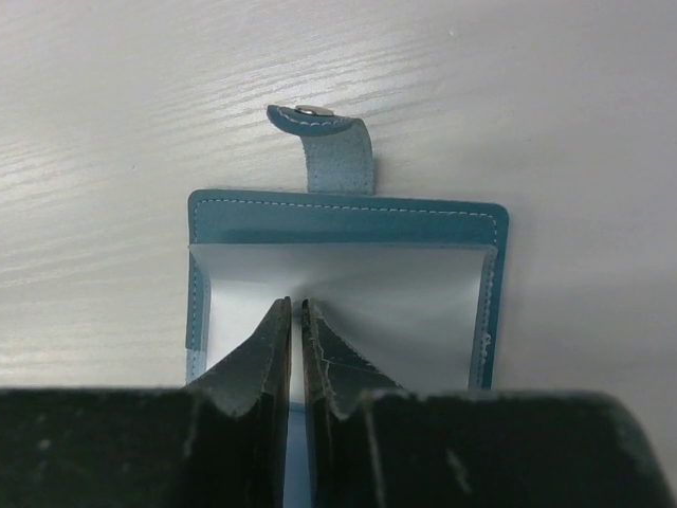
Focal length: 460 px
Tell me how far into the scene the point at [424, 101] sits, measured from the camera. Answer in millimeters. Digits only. 146
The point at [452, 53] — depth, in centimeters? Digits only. 14.4
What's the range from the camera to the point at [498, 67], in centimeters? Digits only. 14.2
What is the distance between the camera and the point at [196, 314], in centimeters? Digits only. 16.1
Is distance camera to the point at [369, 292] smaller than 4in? no
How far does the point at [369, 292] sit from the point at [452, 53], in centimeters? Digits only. 7.9
